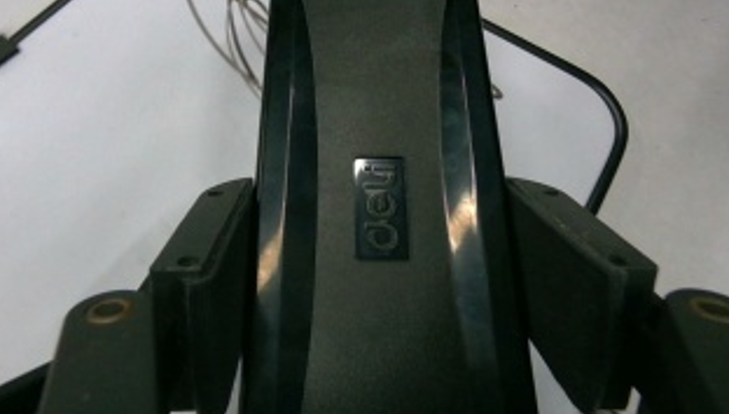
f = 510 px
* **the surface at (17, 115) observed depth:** 13.3 cm
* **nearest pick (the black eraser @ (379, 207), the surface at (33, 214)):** the black eraser @ (379, 207)
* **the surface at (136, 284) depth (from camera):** 11.8 cm
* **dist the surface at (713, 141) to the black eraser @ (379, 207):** 11.9 cm
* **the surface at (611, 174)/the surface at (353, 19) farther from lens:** the surface at (611, 174)
